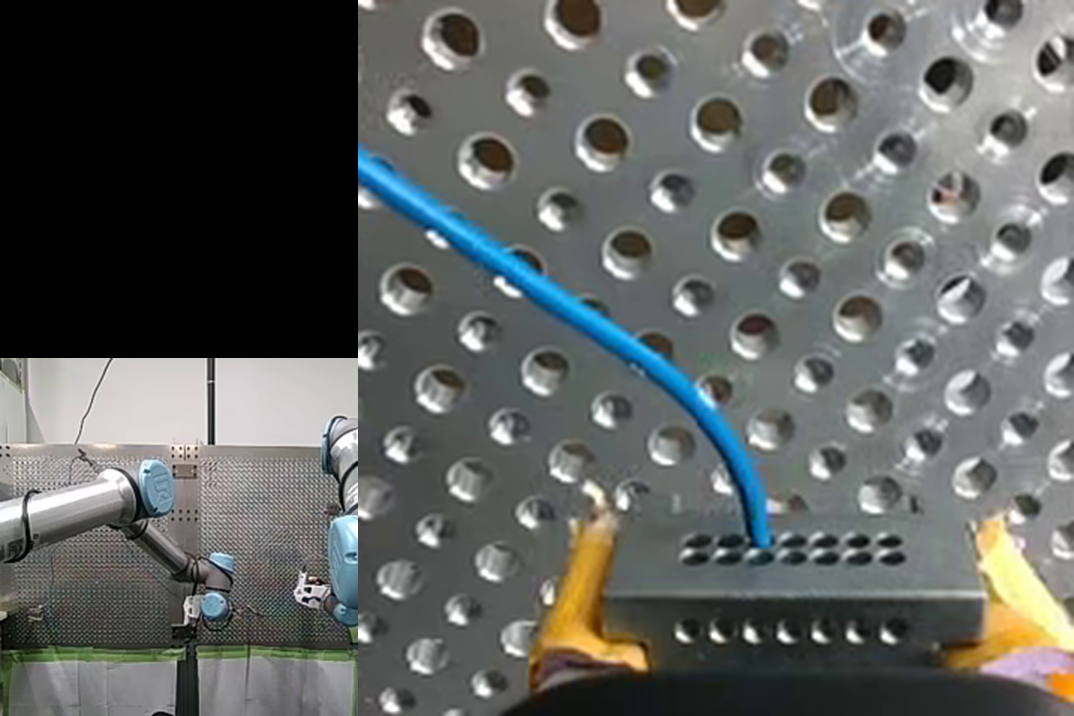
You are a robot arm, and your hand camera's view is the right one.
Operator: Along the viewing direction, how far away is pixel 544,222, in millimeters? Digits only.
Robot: 190
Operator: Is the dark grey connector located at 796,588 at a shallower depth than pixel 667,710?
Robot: no
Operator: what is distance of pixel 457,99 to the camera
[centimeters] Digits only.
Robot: 18.1
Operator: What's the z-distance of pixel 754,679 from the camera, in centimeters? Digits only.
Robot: 8.0
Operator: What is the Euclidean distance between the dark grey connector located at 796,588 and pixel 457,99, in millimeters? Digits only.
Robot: 109
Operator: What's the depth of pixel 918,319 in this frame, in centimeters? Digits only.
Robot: 20.1
